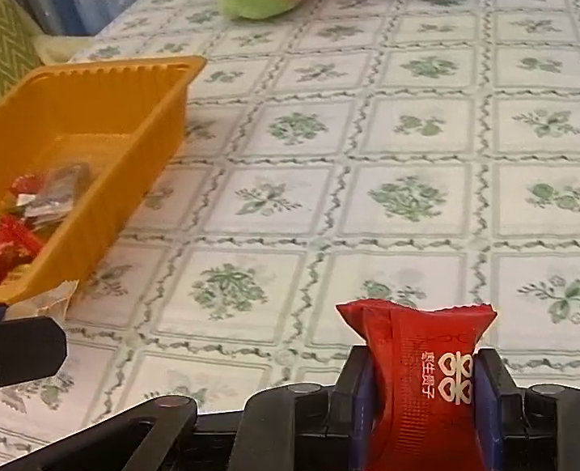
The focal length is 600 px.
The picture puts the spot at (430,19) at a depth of 60.4 centimeters.
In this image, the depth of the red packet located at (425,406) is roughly 12.9 centimeters.
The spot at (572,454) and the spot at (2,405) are 37.1 centimeters apart.
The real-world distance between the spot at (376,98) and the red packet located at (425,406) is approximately 41.1 centimeters.
